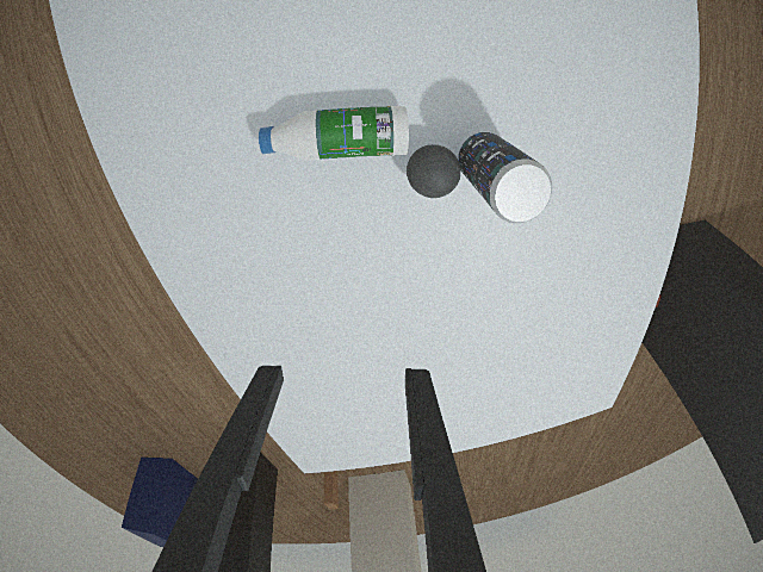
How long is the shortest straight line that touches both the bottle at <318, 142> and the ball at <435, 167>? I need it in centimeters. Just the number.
0.7
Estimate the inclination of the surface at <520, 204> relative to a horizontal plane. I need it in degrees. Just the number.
0
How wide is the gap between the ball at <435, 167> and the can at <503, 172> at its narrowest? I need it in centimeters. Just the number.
0.5
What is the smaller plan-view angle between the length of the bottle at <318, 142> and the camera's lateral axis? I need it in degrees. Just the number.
1
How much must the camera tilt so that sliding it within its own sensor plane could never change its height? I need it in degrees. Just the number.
36
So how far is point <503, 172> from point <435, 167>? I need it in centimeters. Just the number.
8.1
